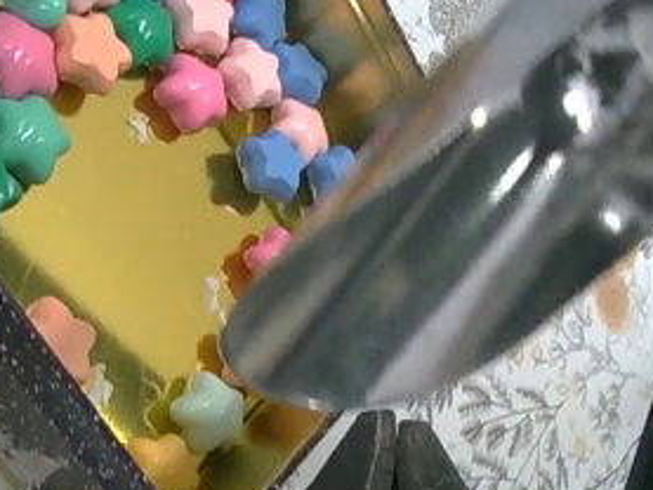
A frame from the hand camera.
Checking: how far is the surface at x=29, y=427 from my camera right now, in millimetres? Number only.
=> 213
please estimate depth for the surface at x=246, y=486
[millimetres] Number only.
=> 244
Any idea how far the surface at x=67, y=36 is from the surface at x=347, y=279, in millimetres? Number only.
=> 155
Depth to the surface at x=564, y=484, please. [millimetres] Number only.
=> 419
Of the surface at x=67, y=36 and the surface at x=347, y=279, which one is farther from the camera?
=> surface at x=67, y=36
